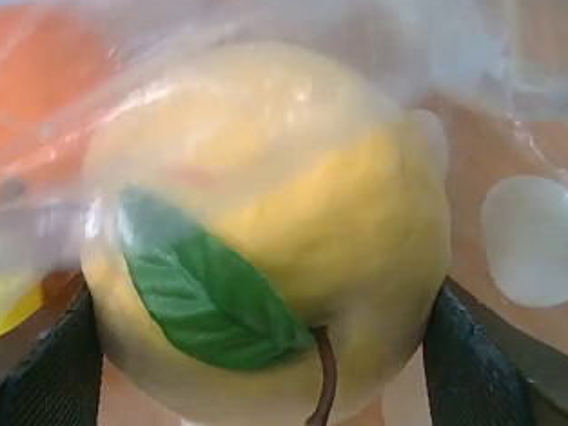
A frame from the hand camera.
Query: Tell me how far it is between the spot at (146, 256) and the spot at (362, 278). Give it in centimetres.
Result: Somewhere around 3.5 centimeters.
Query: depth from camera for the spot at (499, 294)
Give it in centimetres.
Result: I'd estimate 19.2 centimeters.
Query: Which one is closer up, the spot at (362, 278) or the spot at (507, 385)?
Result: That would be the spot at (507, 385).
